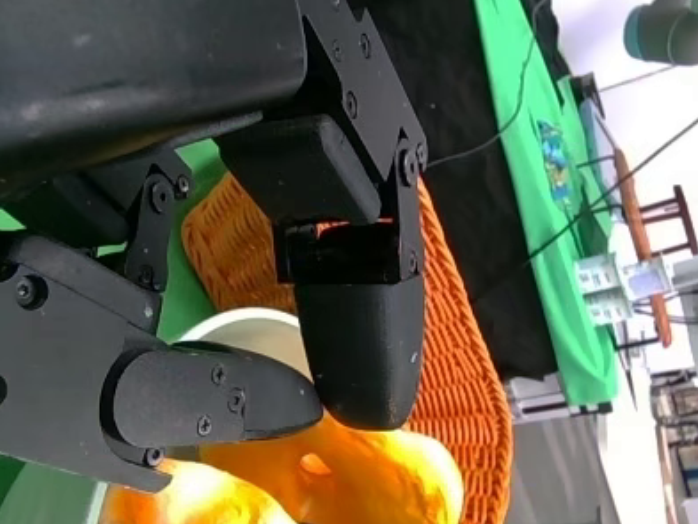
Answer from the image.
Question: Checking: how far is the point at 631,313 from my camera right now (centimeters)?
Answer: 103.2

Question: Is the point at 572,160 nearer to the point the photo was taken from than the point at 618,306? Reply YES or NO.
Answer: NO

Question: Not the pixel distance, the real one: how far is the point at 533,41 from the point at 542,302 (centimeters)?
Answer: 40.1

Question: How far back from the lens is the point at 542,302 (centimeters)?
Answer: 101.3

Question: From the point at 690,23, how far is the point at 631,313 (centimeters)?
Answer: 61.4

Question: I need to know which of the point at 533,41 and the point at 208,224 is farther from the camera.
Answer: point at 533,41

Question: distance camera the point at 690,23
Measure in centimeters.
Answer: 130.3

